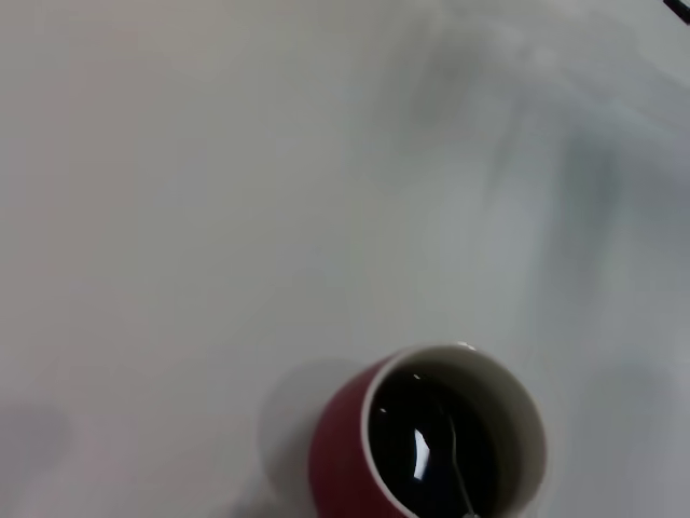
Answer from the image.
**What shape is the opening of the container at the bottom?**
Round

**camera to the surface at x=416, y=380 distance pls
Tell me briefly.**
323 mm, roughly.

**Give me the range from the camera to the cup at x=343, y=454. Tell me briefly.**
Somewhere near 270 mm.

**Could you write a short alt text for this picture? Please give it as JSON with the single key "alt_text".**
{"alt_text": "A red cup with a pale inside, holding dark liquid, on a shiny whitish surface."}

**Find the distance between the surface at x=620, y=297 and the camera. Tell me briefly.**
The depth is 422 mm.

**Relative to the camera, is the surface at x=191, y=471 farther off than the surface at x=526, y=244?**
No.

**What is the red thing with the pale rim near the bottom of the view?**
A cup

